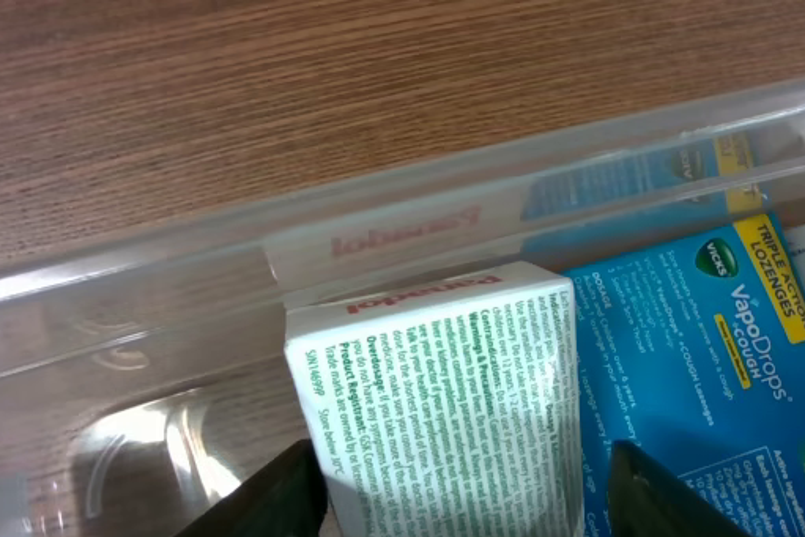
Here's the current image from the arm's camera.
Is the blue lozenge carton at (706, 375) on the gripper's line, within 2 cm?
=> no
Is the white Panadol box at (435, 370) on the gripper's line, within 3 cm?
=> yes
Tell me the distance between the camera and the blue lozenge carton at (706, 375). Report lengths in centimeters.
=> 12.4
